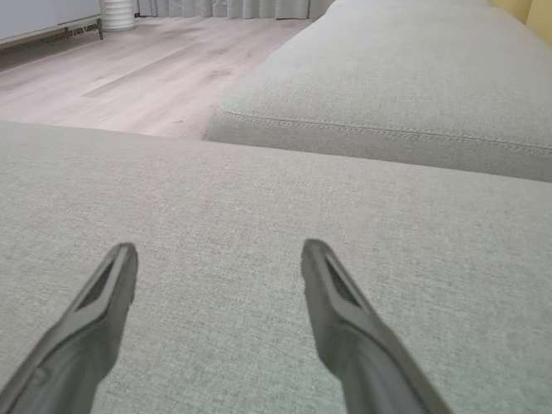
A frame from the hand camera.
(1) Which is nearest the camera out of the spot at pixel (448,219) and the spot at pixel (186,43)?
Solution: Between the spot at pixel (448,219) and the spot at pixel (186,43), the lens is nearest to the spot at pixel (448,219).
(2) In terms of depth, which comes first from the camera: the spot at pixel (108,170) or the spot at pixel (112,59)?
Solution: Between the spot at pixel (108,170) and the spot at pixel (112,59), the lens is nearest to the spot at pixel (108,170).
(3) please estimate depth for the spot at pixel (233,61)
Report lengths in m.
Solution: The spot at pixel (233,61) sits 2.27 m from the camera.
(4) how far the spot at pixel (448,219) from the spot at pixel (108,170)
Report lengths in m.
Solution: The distance of the spot at pixel (448,219) from the spot at pixel (108,170) is about 0.24 m.
